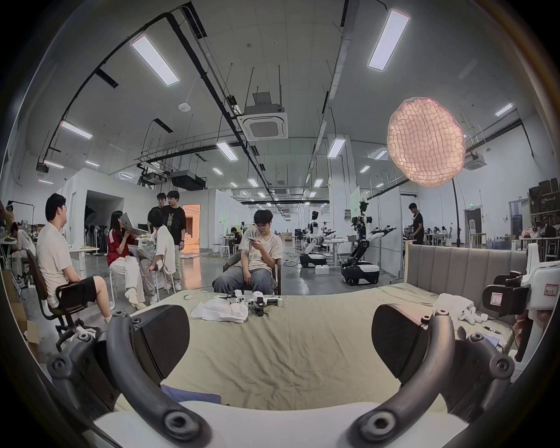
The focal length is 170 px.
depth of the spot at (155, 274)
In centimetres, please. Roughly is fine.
172 cm
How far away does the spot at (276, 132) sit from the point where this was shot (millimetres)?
3483 mm
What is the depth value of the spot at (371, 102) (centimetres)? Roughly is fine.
385 cm
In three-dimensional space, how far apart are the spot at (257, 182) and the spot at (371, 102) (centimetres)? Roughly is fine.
633 cm
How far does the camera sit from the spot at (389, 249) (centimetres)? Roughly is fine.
298 cm
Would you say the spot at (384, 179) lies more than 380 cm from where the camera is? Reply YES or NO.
YES
